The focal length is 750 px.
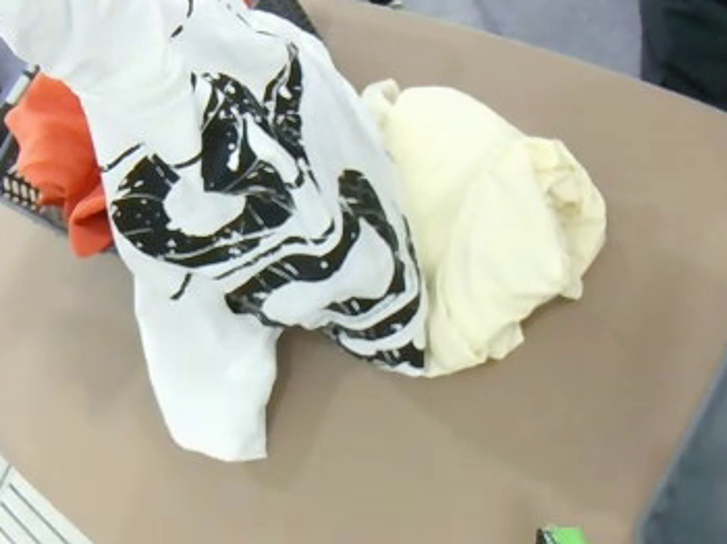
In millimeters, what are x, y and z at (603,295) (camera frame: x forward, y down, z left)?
(555, 15, -182)

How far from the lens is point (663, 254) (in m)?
0.55

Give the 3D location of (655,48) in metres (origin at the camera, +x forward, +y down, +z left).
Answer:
(0.865, -0.284, -0.358)

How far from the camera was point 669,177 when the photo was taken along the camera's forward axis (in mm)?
564

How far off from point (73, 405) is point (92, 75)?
523mm

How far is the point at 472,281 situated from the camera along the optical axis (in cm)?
53.8

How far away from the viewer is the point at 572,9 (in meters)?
1.66

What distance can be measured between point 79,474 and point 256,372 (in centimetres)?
25.2

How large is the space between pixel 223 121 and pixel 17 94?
229.8 cm

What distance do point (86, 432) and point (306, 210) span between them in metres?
0.45

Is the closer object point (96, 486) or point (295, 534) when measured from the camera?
point (295, 534)

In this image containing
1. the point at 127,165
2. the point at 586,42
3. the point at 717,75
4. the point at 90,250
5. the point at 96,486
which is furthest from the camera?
the point at 586,42

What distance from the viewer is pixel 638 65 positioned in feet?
5.08

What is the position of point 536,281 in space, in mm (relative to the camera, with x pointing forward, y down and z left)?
(516, 5, -120)

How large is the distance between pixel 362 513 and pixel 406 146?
289 millimetres

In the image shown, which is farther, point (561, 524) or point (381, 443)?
point (381, 443)

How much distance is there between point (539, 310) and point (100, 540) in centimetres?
45.5

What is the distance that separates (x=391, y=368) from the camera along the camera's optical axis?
59.3 cm

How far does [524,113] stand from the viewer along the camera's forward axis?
24.81 inches

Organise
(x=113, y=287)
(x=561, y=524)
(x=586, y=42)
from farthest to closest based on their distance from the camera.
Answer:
1. (x=586, y=42)
2. (x=113, y=287)
3. (x=561, y=524)

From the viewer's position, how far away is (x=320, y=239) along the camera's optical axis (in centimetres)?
40.1

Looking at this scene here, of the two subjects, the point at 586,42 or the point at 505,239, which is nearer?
the point at 505,239

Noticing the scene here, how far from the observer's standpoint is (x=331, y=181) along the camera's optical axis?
1.296ft
